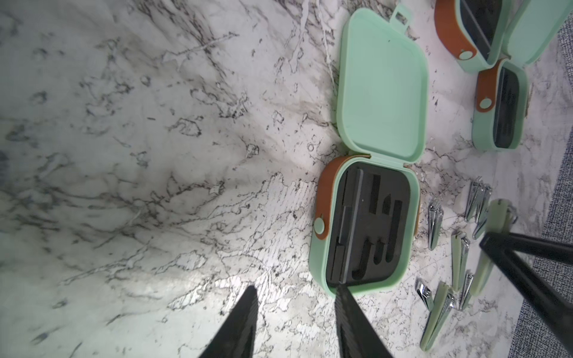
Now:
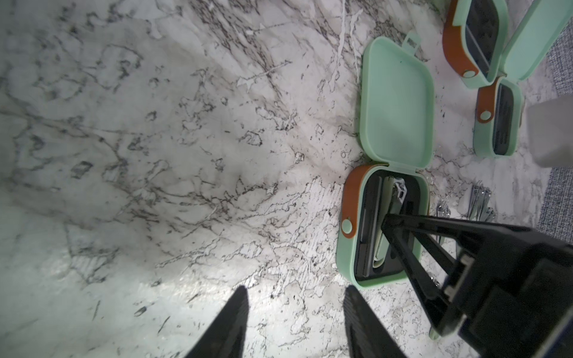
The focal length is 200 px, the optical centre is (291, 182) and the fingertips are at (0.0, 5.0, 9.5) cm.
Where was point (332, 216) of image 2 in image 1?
[298, 219]
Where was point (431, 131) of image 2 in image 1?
[424, 119]
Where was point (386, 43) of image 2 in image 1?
[369, 16]
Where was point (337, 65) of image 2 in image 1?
[299, 41]
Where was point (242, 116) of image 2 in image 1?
[171, 99]
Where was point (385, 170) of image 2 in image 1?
[366, 163]
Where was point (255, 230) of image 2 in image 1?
[196, 237]
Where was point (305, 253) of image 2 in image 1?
[264, 262]
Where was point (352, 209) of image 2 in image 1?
[324, 207]
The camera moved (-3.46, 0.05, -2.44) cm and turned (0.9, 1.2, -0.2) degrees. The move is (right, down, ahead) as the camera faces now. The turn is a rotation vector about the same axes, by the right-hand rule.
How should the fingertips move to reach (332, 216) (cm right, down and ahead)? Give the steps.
Match in image 1: (298, 219)
Lens distortion: small
With the camera's turn undone = (298, 219) rotated by (-0.9, -1.2, 0.2) degrees = (294, 222)
Disparity in x = 294 - 332 = -38 px
Pixels from centre = 294 - 291 = 3 px
Depth = (focal length · move right - pixels from centre · move ahead) / disparity = (200 · (-3.46) - 3 · (-2.44)) / (-38) = (-692 - (-7.32)) / (-38) = -684.68 / (-38) = 18.0 cm
Right of the camera ≈ 3.7 cm
Down from the camera ≈ 2.9 cm
From the fingertips = (right, down, depth) - fingertips = (3.7, 2.9, 18.0) - (0.0, 5.0, 9.5) = (3.7, -2.1, 8.5) cm
Would the fingertips close on that exact spot? no
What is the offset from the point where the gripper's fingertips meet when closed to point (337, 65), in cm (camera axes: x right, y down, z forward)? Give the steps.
Match in image 1: (299, 41)
Lens distortion: small
With the camera's turn undone = (299, 41) rotated by (-0.9, -1.2, 0.2) degrees = (295, 46)
Disparity in x = 295 - 337 = -42 px
Pixels from centre = 295 - 291 = 4 px
Depth = (focal length · move right - pixels from centre · move ahead) / disparity = (200 · (-3.46) - 4 · (-2.44)) / (-42) = (-692 - (-9.76)) / (-42) = -682.24 / (-42) = 16.2 cm
Right of the camera ≈ 3.7 cm
Down from the camera ≈ -8.9 cm
From the fingertips = (right, down, depth) - fingertips = (3.7, -8.9, 16.2) - (0.0, 5.0, 9.5) = (3.7, -13.9, 6.7) cm
Would the fingertips close on that exact spot? no
